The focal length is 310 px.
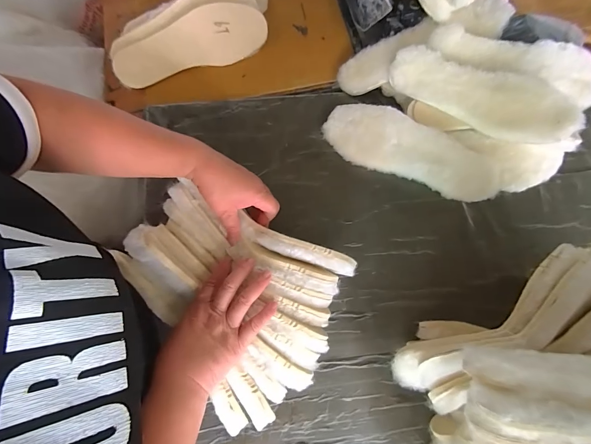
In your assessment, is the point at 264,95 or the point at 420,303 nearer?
the point at 420,303

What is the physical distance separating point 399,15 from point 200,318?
1.847ft

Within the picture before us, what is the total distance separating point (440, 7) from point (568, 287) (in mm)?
433

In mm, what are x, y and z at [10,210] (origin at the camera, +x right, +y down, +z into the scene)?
(-193, -8, 214)

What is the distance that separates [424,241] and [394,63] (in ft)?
0.960

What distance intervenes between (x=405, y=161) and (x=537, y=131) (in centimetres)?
18.4

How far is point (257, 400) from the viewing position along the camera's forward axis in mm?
365

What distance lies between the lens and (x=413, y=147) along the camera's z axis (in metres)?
0.491

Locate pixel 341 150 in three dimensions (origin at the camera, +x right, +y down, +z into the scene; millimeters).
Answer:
(79, -121, 516)

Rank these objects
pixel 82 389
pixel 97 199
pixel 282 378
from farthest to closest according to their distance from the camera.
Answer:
pixel 97 199 → pixel 282 378 → pixel 82 389

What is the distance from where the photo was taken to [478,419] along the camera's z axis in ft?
0.936

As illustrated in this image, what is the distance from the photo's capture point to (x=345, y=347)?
0.471 m

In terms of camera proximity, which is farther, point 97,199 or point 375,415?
point 97,199

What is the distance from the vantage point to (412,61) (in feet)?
1.573

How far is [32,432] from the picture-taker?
18.7cm

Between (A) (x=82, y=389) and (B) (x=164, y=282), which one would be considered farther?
(B) (x=164, y=282)

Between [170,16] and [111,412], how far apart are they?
0.606m

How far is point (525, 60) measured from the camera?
46.4cm

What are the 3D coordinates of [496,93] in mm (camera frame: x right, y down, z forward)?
(297, -189, 444)

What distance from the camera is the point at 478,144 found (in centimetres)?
48.3

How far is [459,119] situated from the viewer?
477 mm

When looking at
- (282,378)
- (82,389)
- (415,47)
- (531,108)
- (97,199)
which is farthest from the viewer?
(97,199)

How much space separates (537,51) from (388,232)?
357 mm
